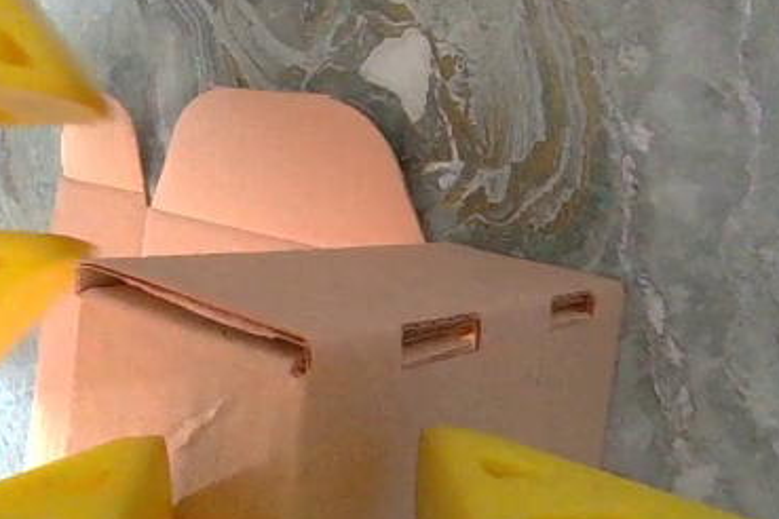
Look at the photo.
Prompt: Distance and direction, both horizontal and vertical, from the gripper's aim to the box located at 326,393 (inches)?
Response: 0.1 to the right, 0.4 up

Prompt: What's the range from the camera to the box located at 326,393 (inches)? Just the number.
Response: 3.6

